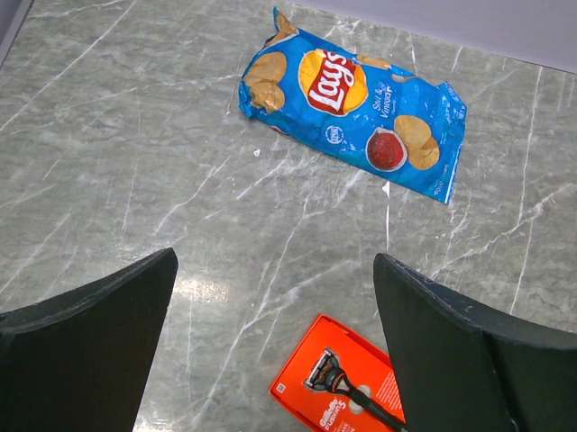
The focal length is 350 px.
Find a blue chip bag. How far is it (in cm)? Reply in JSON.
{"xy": [357, 108], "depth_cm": 45.3}
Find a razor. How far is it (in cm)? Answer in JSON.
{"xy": [327, 377], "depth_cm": 36.5}
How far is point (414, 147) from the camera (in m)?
0.465
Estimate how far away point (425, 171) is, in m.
0.463
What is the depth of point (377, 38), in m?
0.549
